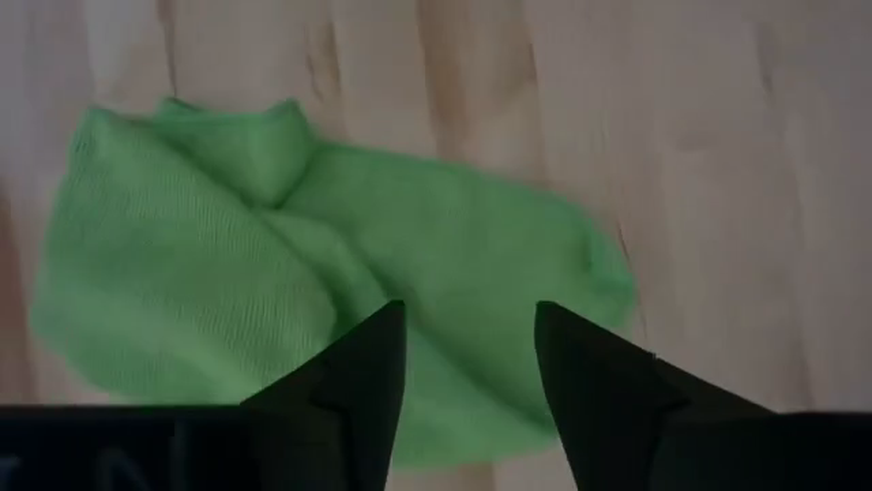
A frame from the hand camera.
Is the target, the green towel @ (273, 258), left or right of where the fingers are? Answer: left
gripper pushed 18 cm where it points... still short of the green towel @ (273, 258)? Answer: no
